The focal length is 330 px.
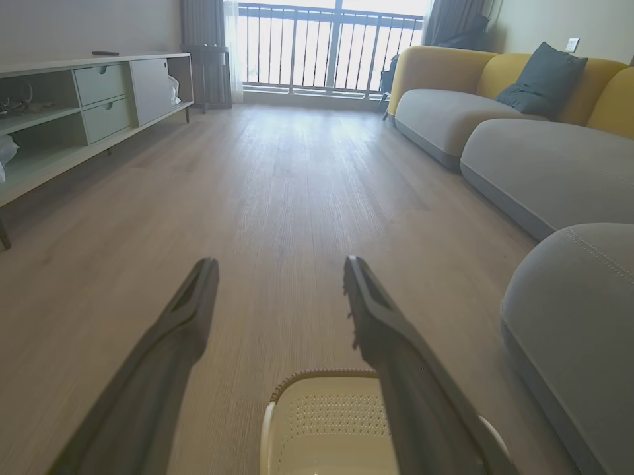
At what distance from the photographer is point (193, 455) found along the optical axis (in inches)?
20.45

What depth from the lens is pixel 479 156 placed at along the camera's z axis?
5.228 ft

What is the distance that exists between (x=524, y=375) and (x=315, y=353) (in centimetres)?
41.8

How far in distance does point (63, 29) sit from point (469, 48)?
3.26m

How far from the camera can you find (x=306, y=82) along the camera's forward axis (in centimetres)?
358.3

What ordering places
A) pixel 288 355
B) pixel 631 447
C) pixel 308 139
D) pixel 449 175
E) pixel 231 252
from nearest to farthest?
pixel 631 447 → pixel 288 355 → pixel 231 252 → pixel 449 175 → pixel 308 139

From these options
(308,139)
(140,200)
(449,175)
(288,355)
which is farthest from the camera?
(308,139)

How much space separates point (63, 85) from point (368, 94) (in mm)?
3120

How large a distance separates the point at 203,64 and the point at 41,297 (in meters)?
2.79

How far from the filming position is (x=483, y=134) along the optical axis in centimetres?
158.0

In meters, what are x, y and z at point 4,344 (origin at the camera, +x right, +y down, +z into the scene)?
(-0.697, 0.241, 0.654)

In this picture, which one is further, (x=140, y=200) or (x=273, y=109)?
(x=273, y=109)

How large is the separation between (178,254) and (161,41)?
248.6 cm

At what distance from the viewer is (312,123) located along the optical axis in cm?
280.6

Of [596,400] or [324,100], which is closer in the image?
[596,400]

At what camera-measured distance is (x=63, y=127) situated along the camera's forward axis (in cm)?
120.0

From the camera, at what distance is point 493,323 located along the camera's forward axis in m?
0.89

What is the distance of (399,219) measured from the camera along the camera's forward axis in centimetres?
135.7

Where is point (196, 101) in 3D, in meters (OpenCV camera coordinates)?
(-1.183, -1.343, 3.056)

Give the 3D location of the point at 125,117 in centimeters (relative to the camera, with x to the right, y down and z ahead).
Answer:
(-96.3, -60.6, 153.5)

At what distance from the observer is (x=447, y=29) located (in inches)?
125.66

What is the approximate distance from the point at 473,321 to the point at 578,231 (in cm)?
37.4

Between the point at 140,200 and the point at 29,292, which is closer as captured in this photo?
the point at 29,292
